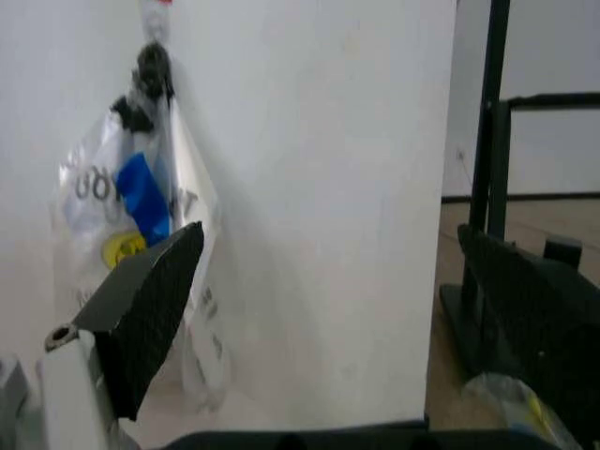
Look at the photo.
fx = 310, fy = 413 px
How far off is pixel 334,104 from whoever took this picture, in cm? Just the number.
53
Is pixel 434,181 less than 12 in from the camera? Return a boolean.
False
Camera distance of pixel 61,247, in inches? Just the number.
19
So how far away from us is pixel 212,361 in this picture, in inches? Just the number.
20
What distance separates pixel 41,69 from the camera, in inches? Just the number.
18
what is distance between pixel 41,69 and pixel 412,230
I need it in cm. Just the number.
66
